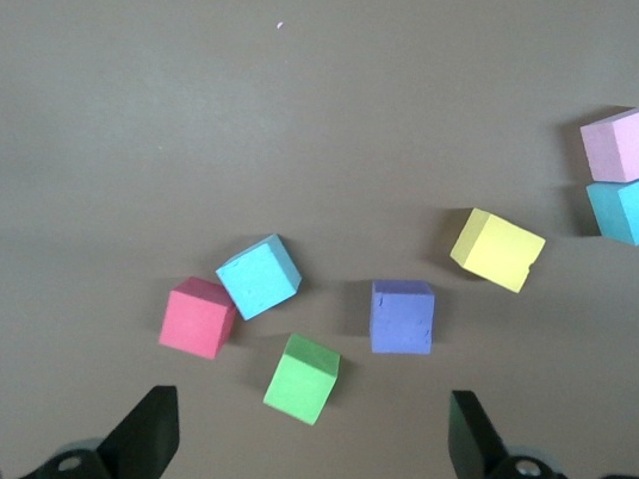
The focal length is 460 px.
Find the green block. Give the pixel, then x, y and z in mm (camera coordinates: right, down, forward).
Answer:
(302, 379), at (-17, 144, 477)

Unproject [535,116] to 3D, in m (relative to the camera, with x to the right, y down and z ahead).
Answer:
(0.229, -0.130, 0.475)

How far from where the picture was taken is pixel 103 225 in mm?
526

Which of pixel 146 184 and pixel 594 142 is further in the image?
pixel 146 184

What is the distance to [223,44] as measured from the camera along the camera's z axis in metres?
0.48

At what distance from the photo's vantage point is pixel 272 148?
1.637 ft

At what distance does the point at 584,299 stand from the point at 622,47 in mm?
271

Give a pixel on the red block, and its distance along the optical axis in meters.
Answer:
(198, 319), 0.474 meters

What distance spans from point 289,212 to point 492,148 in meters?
0.23

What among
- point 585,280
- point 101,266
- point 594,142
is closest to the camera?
point 594,142

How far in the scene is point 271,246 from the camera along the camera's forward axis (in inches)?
18.21

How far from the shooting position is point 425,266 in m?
0.51

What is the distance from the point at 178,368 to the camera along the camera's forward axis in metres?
0.55

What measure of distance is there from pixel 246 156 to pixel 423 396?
1.113 ft

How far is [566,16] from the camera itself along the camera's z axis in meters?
0.46

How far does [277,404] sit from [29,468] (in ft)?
1.14

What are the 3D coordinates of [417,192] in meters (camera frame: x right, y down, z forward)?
(0.107, -0.051, 0.496)

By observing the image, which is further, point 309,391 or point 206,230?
point 206,230

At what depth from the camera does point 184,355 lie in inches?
21.43
